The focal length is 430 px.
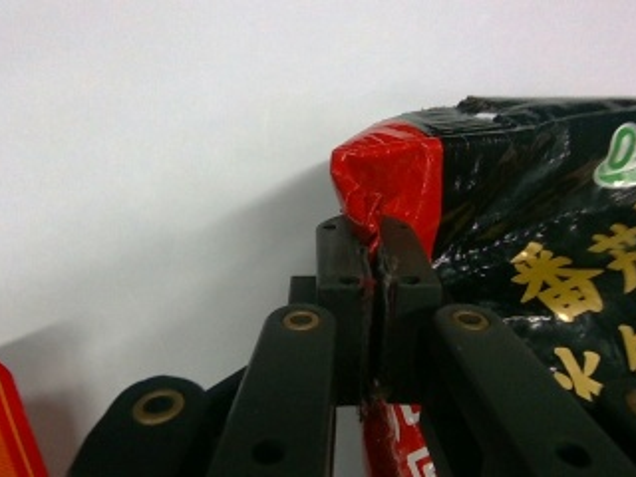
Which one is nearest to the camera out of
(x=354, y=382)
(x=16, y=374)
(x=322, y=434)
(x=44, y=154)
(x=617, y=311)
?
(x=322, y=434)

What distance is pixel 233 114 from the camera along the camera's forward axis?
0.559 feet

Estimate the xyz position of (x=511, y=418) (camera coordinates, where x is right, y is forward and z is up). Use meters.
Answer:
(0.023, 0.050, -0.021)

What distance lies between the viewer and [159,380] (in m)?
0.061

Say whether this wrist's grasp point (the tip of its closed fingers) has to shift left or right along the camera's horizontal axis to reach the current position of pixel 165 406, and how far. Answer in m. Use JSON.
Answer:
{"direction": "left", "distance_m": 0.031}

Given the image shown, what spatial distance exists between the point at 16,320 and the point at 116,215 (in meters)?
0.045

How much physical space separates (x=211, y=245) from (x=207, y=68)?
80mm

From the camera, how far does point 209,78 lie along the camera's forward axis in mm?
178

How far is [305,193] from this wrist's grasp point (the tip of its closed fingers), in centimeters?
5.2

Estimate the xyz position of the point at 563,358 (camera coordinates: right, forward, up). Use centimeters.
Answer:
(5.6, 9.8, -2.8)

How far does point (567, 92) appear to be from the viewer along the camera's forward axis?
176 millimetres

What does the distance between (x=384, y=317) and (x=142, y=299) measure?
94 mm

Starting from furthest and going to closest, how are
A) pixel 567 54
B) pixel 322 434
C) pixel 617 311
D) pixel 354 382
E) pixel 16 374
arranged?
pixel 567 54 → pixel 16 374 → pixel 617 311 → pixel 354 382 → pixel 322 434

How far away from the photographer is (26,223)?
151mm

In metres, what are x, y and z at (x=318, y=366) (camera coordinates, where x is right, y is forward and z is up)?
(0.000, 0.060, -0.018)

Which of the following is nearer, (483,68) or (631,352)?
(631,352)

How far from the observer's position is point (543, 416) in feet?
0.163

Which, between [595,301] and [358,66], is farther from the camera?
[358,66]

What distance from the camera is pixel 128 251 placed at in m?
0.148

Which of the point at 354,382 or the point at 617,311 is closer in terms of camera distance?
the point at 354,382

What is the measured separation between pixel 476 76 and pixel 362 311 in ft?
0.465

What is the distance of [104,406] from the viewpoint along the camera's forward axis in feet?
0.421

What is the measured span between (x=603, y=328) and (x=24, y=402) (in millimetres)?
160

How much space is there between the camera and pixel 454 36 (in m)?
0.188

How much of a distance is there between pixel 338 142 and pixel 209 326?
0.272ft

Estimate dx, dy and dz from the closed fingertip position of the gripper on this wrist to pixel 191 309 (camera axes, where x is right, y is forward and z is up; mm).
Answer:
(-51, 27, -15)

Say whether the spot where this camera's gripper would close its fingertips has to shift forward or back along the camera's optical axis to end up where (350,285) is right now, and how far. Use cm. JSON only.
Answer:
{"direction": "back", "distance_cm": 3.5}
